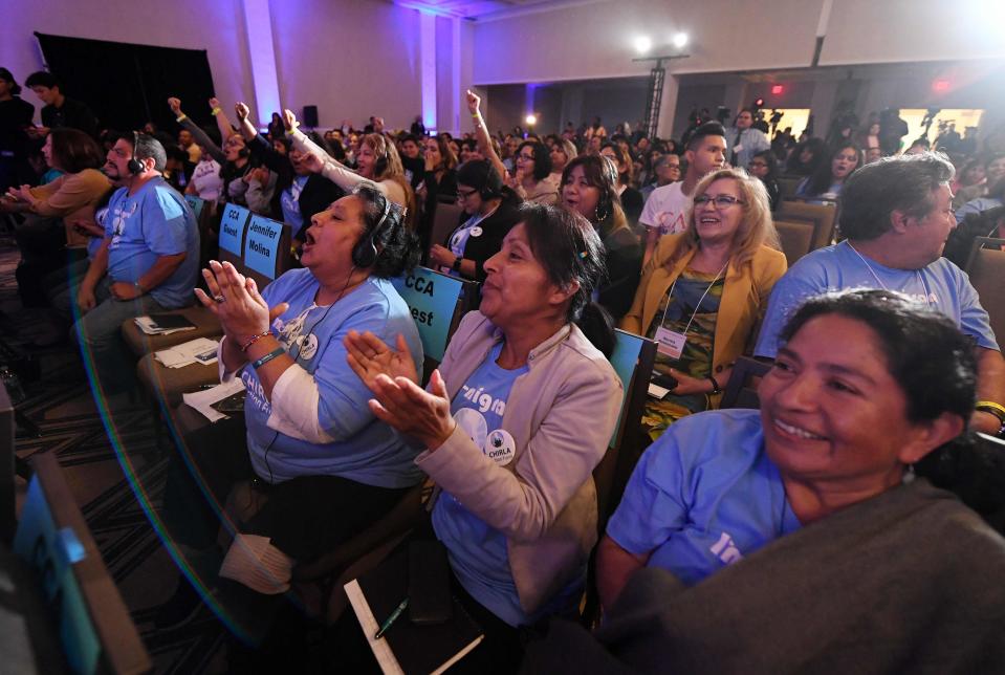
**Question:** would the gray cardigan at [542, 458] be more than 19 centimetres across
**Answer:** yes

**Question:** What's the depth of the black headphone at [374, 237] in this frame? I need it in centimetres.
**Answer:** 138.8 centimetres

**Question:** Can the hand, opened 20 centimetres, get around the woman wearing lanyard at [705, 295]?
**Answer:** no

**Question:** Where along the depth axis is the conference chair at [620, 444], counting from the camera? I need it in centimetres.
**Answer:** 119.6 centimetres

